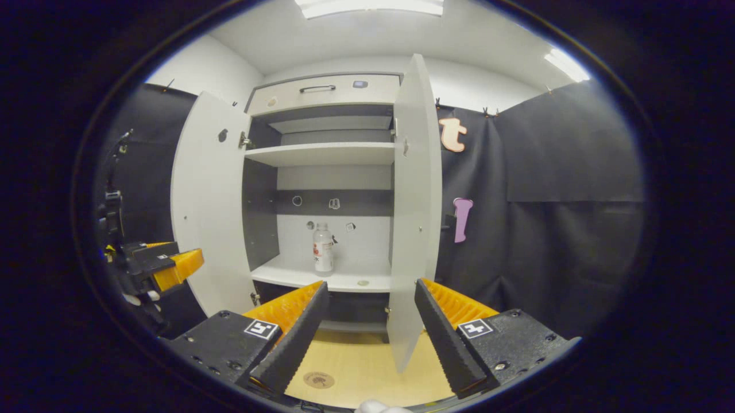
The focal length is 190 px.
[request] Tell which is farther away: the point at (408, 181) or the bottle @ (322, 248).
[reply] That's the bottle @ (322, 248).
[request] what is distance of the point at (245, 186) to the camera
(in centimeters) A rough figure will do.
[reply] It's about 49 centimeters away.
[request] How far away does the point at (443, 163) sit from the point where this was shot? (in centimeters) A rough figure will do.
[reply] 100 centimeters, roughly.
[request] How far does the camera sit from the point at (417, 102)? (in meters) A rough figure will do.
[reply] About 0.25 meters.
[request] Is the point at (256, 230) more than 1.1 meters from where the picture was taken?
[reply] No.
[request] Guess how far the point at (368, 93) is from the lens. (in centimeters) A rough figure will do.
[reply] Around 47 centimeters.
